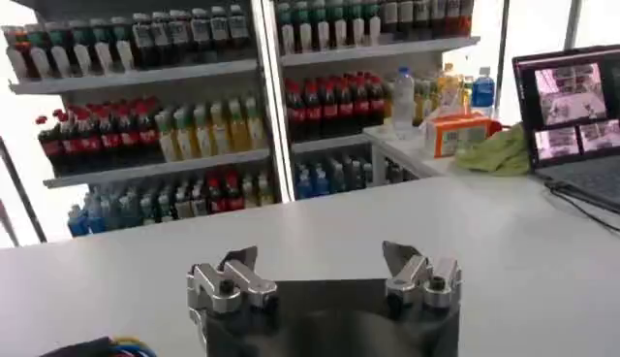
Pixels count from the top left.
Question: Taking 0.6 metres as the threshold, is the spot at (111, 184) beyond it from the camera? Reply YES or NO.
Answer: YES

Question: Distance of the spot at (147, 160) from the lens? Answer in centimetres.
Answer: About 130.2 centimetres

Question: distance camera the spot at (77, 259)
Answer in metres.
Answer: About 0.519 metres

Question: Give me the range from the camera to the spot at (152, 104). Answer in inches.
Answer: About 53.3 inches

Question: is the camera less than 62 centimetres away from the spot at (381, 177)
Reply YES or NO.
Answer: NO

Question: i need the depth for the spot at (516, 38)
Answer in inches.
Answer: About 80.5 inches

